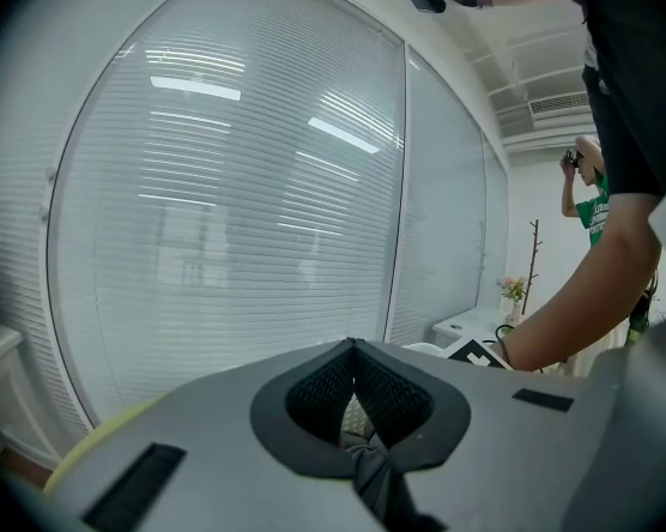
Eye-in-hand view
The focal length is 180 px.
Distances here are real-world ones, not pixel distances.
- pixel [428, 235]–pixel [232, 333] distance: 850 mm.
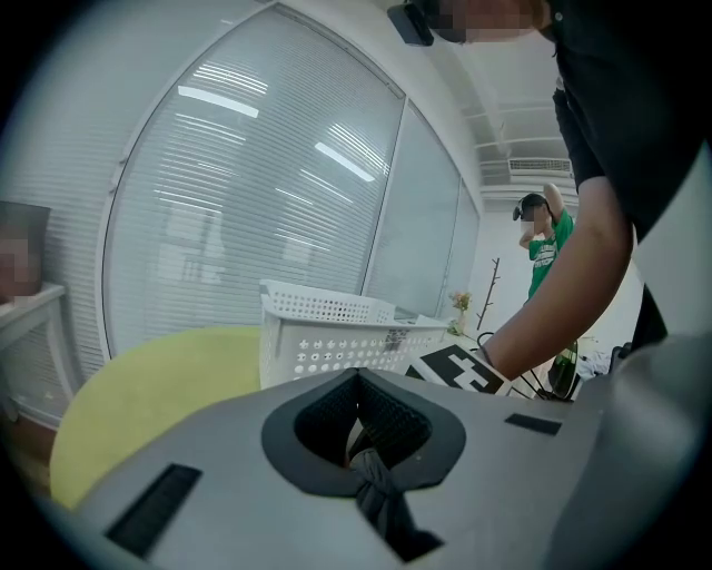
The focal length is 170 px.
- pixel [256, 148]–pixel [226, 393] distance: 758 mm.
